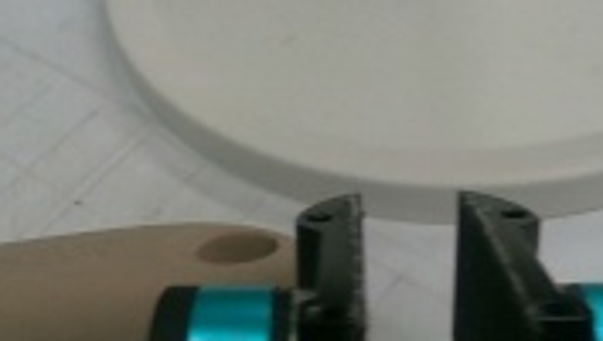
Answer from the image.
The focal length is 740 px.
Which is the closer of the two, the spot at (427, 230) or the spot at (246, 80)? Tell me briefly. Answer: It's the spot at (427, 230).
Which is the closer of the two, the spot at (32, 66) or the spot at (594, 63)? Tell me briefly. Answer: It's the spot at (594, 63).
Which is the closer of the two, the spot at (597, 301) or the spot at (161, 209)? Tell me briefly. Answer: It's the spot at (597, 301).
